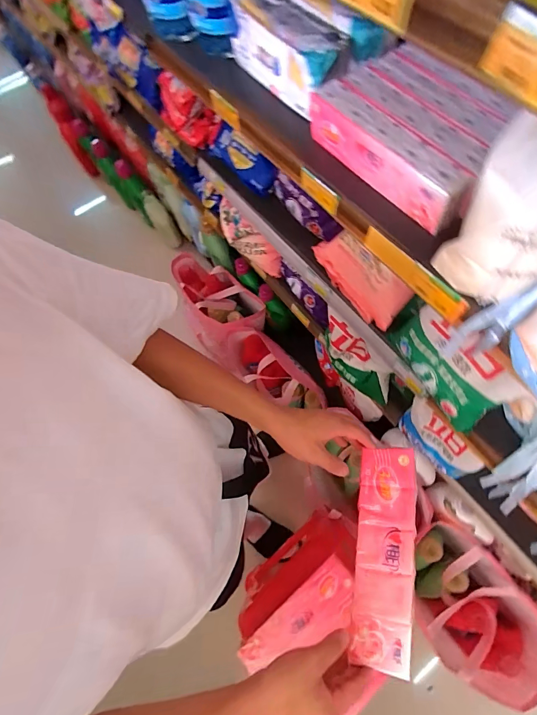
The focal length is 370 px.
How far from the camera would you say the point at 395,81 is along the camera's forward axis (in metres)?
0.51

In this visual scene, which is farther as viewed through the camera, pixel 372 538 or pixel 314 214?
pixel 314 214

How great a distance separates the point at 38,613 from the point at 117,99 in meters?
1.70

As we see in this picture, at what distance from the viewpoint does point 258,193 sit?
3.063 feet

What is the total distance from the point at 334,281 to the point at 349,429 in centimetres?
40.3

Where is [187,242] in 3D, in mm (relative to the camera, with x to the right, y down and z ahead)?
(-342, -515, 1674)

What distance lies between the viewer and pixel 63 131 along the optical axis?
1891 mm

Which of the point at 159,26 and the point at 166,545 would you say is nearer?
the point at 166,545

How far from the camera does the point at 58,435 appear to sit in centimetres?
25.8

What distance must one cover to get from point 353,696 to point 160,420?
0.36 m

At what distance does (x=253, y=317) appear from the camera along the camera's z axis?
4.409 ft

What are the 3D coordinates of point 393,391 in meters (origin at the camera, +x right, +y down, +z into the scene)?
(0.337, 0.087, 0.944)

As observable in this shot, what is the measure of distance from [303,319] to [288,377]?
0.724ft

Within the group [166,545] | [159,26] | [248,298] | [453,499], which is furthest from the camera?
[248,298]

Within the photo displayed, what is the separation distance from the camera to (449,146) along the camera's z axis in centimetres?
45.0

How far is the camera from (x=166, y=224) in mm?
1712

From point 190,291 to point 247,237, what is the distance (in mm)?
357

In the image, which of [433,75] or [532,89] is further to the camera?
[433,75]

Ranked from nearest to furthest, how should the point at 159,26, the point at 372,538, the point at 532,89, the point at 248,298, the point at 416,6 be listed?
the point at 532,89
the point at 416,6
the point at 372,538
the point at 159,26
the point at 248,298

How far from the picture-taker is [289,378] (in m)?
1.25

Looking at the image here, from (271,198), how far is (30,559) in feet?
2.89

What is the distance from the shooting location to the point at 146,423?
13.63 inches

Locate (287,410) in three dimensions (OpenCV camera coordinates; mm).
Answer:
(29, 69, 494)
